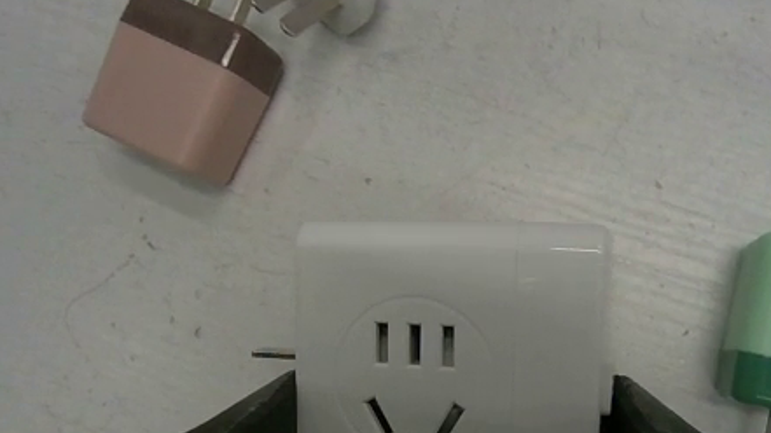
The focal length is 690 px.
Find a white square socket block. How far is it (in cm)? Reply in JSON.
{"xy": [453, 374], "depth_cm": 12.3}
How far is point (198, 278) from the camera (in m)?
0.217
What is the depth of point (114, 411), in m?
0.219
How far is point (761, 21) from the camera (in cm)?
19.8
